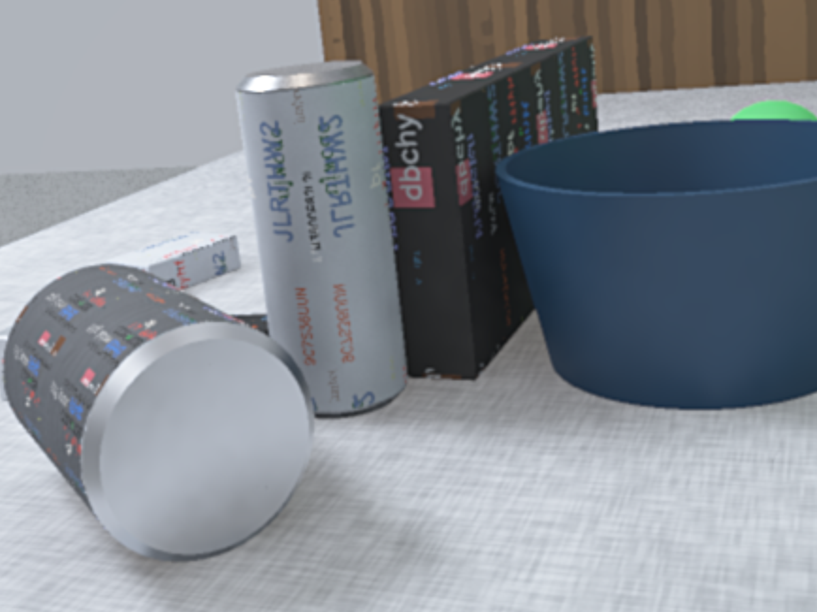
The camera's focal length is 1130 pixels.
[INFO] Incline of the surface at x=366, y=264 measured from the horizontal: 90 deg
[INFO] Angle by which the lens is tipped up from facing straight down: 73 deg
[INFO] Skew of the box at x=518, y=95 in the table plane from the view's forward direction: 23 deg
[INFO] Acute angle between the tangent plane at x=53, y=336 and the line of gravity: 46 deg
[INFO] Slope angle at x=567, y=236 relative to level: 79 deg
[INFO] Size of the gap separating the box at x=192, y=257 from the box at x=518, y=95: 16.9 cm
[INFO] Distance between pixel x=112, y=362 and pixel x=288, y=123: 12.3 cm
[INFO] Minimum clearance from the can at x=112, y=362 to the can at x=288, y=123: 2.7 cm
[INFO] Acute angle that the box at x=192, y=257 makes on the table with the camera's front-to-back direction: 40 deg
